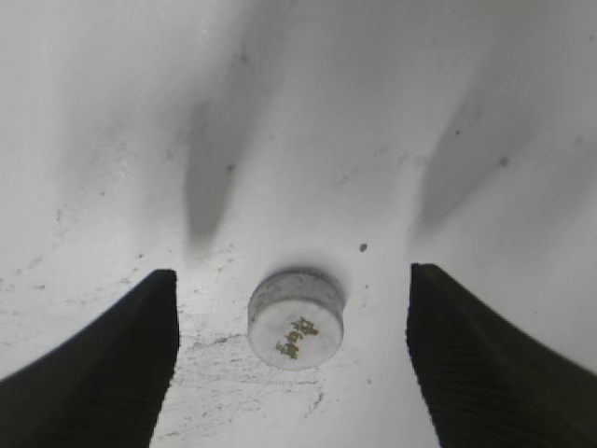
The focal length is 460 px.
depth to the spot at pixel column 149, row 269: 13.7 cm
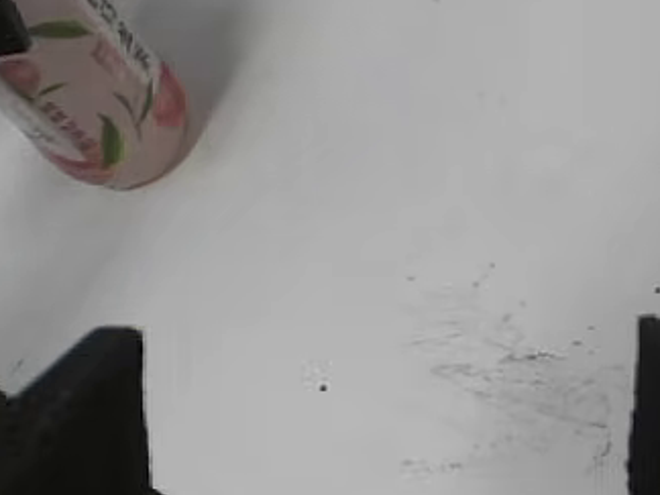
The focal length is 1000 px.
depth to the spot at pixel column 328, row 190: 43.7 cm
